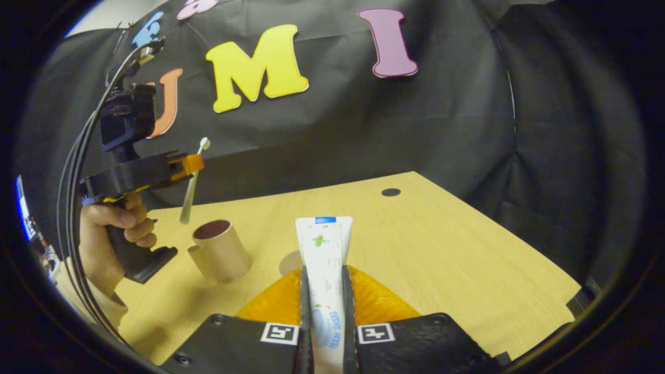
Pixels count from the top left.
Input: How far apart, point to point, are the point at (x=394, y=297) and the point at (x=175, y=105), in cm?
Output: 91.0 cm
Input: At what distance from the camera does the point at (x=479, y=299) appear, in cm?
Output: 17.4 cm
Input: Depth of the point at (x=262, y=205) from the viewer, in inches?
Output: 22.6 in
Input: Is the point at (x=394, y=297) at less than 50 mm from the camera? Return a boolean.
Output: false
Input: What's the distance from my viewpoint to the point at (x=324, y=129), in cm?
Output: 60.5 cm
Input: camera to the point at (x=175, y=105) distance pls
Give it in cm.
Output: 59.0 cm
